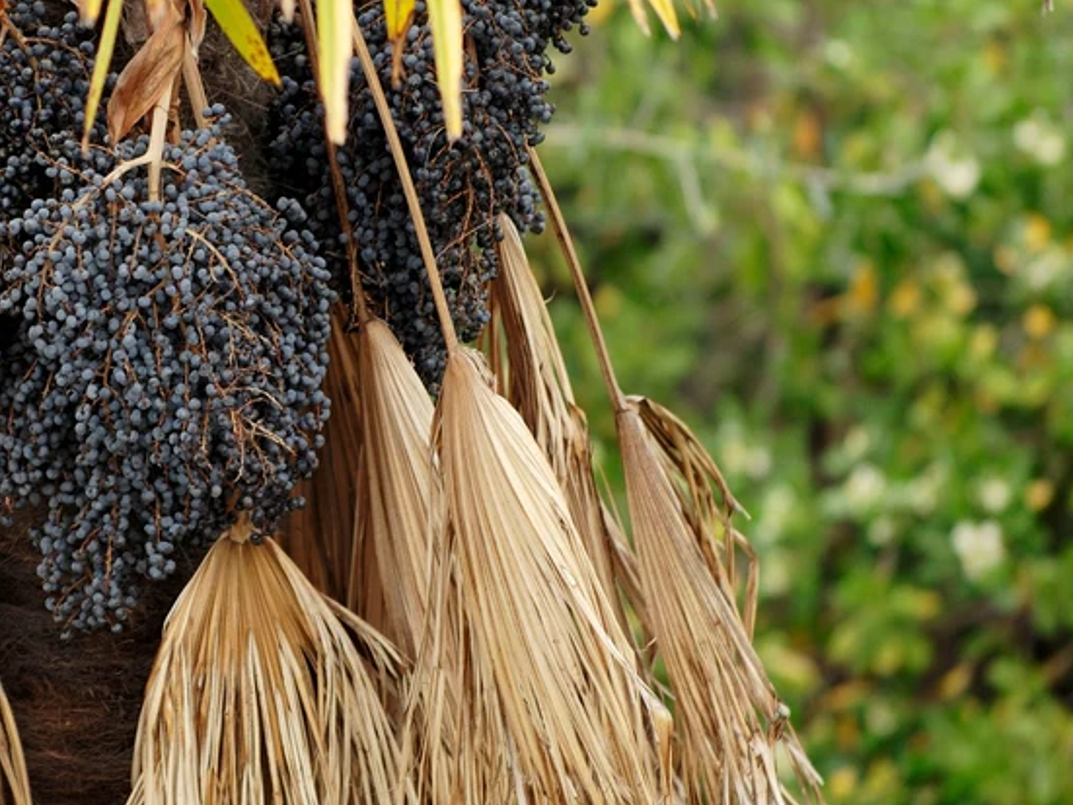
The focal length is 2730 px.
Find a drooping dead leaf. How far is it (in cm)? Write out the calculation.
Location: (552, 406)
Opposite edges: (499, 219), (628, 630)
Apparent size = √((628 - 499)² + (630 - 219)²) = 431 px
Actual size ≈ 26.4 cm
Distance = focal length · actual size / apparent size = 2730 · 26.4 / 431 = 167.2 cm
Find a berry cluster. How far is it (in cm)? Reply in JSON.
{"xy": [411, 100], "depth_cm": 149.6}
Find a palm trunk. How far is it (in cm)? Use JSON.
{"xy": [63, 710], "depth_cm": 160.5}
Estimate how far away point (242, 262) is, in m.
1.40
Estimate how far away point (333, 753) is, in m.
1.49
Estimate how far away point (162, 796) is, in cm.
148.0
